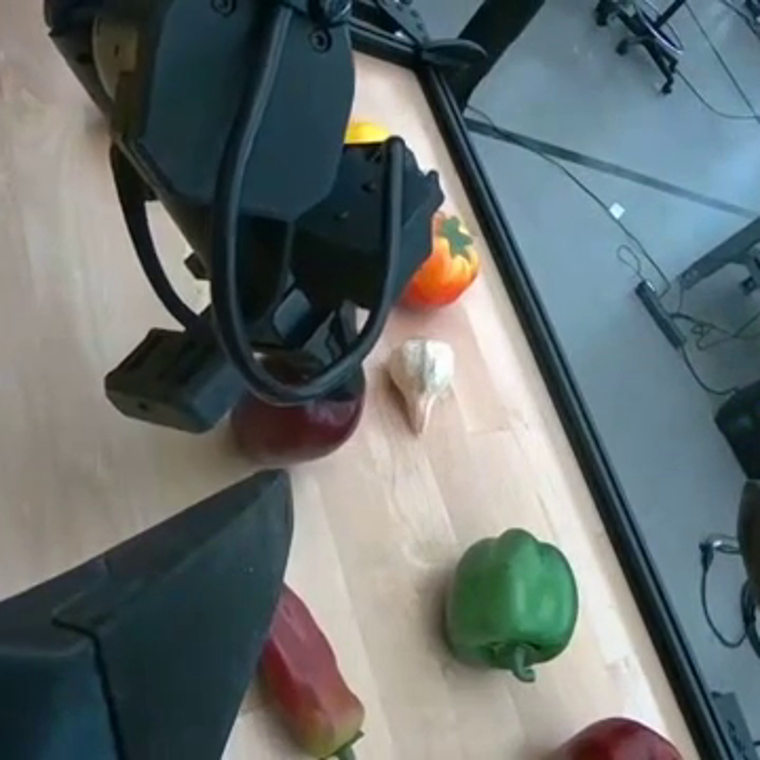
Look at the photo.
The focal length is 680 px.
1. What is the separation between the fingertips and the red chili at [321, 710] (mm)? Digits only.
281
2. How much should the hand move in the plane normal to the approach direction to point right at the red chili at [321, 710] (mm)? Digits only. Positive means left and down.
(81, 214)
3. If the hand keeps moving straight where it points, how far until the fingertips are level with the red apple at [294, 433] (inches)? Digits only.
9.4
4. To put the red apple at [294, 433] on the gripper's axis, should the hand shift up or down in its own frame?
down
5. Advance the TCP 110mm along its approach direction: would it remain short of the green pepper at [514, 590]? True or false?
True.
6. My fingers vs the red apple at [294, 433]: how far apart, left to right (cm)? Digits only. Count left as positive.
10.2
